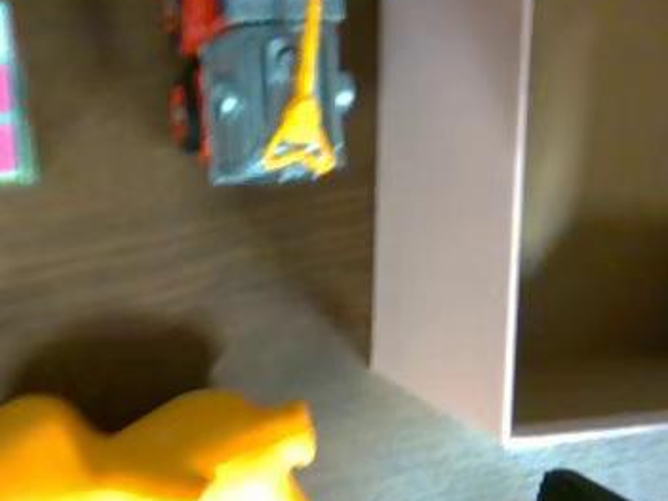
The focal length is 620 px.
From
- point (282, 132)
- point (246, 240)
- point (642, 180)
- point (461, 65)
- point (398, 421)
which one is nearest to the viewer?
point (282, 132)

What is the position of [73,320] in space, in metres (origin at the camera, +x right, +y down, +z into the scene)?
(-0.114, 0.031, 0.257)

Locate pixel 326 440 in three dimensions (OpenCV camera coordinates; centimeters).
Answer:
(-0.4, 9.5, 30.4)

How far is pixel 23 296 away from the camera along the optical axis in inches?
9.80

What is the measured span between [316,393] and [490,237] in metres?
0.126

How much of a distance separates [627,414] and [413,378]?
0.262 feet

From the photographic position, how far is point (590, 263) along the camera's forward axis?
0.351 metres

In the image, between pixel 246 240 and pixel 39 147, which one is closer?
pixel 39 147

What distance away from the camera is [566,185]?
0.342 metres

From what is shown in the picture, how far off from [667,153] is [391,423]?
210mm

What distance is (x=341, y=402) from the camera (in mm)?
306

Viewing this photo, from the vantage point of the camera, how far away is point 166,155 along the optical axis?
268 millimetres

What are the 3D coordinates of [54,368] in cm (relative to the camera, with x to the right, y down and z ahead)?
(-12.3, 5.2, 25.5)

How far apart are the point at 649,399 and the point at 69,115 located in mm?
268

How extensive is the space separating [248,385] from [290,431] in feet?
0.204

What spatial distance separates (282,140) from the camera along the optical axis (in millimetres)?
210

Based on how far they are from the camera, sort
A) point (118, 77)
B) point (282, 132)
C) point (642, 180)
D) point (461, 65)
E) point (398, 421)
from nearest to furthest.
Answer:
1. point (282, 132)
2. point (461, 65)
3. point (118, 77)
4. point (398, 421)
5. point (642, 180)

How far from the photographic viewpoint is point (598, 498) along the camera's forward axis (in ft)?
0.277

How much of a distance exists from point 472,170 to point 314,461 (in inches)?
6.42

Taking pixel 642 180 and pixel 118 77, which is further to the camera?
pixel 642 180

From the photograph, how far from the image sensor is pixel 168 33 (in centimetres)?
26.5

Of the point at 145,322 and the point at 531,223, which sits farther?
the point at 531,223

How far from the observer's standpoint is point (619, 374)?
1.024 feet
